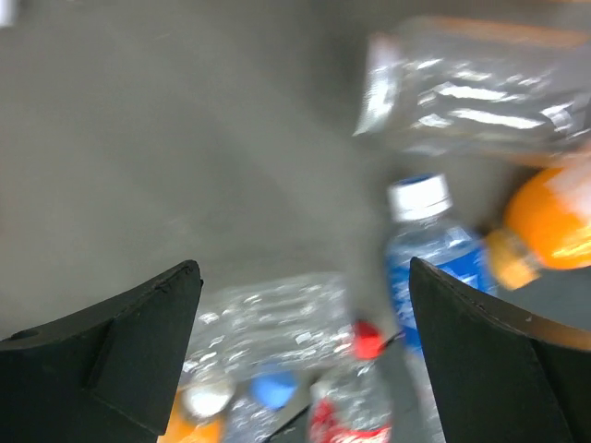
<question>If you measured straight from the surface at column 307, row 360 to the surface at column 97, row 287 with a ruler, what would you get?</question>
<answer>Around 170 millimetres, point to point.</answer>
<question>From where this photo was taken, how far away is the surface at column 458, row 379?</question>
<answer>Estimated at 99 millimetres.</answer>
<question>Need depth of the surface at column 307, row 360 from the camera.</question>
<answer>It's about 272 millimetres away.</answer>
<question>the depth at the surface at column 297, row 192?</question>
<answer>252 millimetres.</answer>
